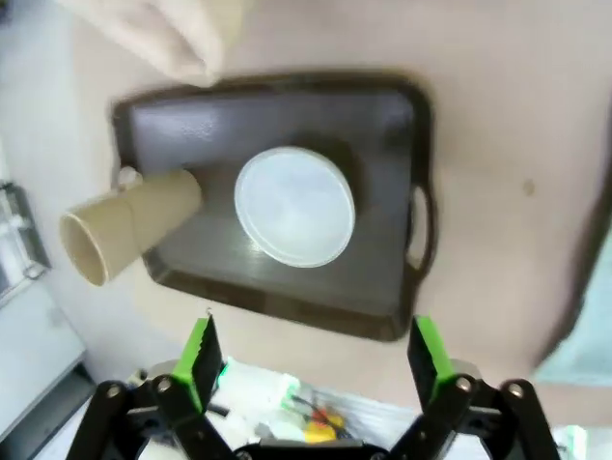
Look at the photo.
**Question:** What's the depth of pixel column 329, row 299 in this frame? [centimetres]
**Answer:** Approximately 41.8 centimetres.

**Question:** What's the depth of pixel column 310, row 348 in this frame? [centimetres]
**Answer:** Approximately 48.0 centimetres.

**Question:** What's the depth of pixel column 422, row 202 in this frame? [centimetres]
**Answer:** Approximately 31.8 centimetres.

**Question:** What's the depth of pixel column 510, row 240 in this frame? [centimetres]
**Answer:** Approximately 30.0 centimetres.

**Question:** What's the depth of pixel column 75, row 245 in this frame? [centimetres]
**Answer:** Approximately 31.7 centimetres.

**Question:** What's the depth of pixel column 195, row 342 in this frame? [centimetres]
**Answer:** Approximately 12.0 centimetres.

